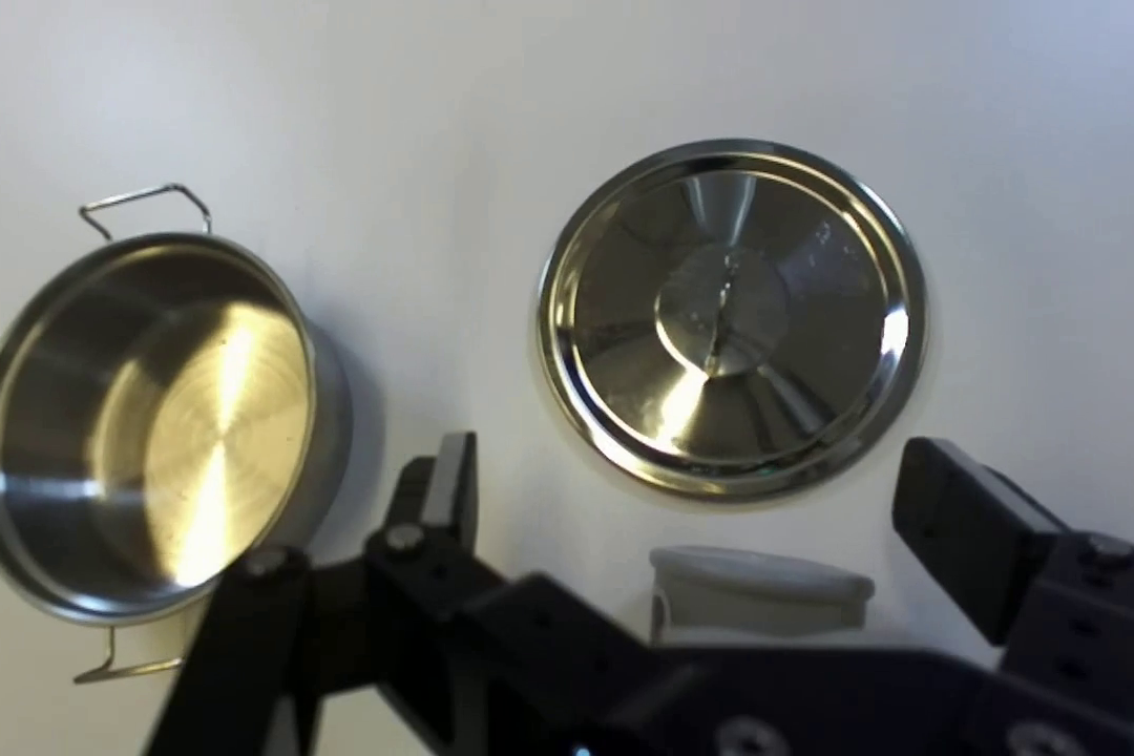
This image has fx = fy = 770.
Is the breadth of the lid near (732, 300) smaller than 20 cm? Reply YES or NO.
YES

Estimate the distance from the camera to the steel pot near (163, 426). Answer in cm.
23.0 cm

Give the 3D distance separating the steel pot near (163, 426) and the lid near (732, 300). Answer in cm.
16.9 cm

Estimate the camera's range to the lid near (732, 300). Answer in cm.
20.6 cm

